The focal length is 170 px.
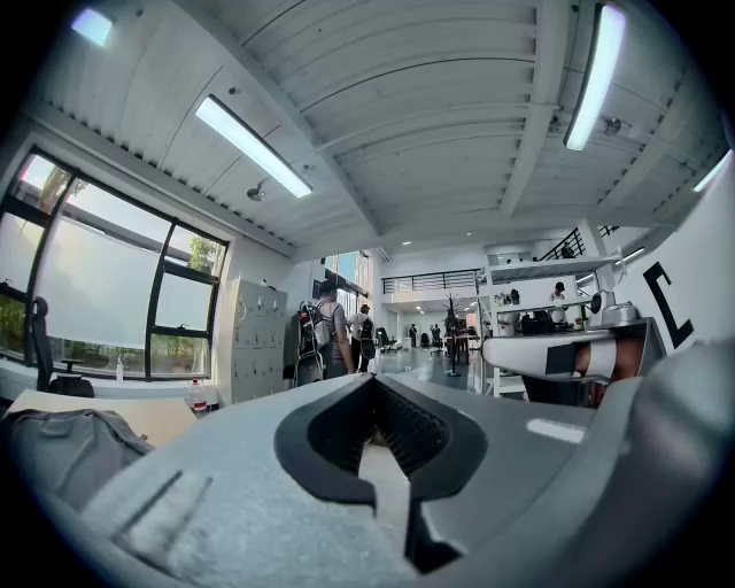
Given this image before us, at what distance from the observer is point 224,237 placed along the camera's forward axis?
2.12 m

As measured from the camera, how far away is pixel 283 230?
262.5 centimetres

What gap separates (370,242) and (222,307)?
90.60 inches

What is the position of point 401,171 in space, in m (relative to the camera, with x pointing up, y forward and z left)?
(1.202, 1.535, -0.324)

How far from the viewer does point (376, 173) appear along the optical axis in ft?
5.18

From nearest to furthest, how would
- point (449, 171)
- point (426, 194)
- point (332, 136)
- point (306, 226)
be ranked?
point (332, 136), point (449, 171), point (426, 194), point (306, 226)

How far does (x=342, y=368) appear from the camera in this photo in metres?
1.40

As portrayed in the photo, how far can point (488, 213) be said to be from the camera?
6.469 feet

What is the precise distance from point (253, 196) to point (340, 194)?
0.95m

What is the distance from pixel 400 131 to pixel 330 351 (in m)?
1.95

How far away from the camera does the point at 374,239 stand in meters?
2.51

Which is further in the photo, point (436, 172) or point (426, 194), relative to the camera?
point (426, 194)

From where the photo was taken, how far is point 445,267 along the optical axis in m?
5.06

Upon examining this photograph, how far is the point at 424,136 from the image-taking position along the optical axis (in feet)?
3.71

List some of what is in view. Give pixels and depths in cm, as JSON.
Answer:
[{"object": "grey lockers", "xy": [255, 339], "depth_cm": 201.7}]

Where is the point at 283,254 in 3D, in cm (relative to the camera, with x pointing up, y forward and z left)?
(68.1, 301.6, 160.8)

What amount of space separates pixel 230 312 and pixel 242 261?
2.967ft

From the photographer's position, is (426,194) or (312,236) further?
(312,236)
